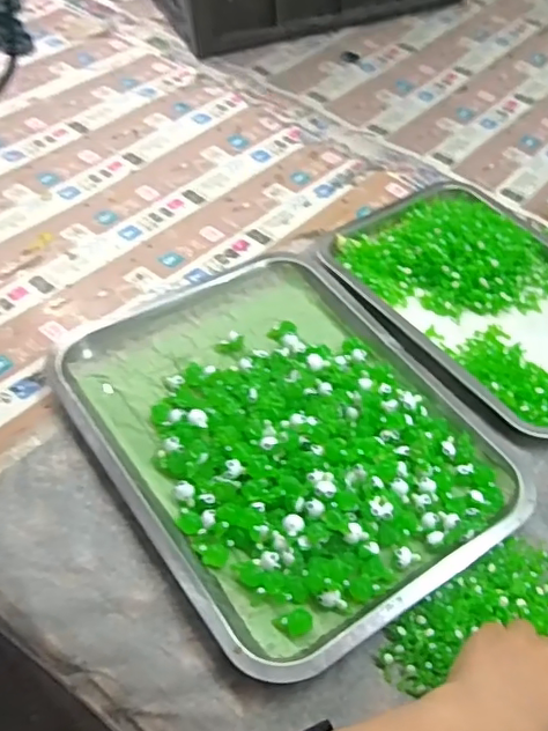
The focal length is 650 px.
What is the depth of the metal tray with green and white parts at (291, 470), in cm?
51.7
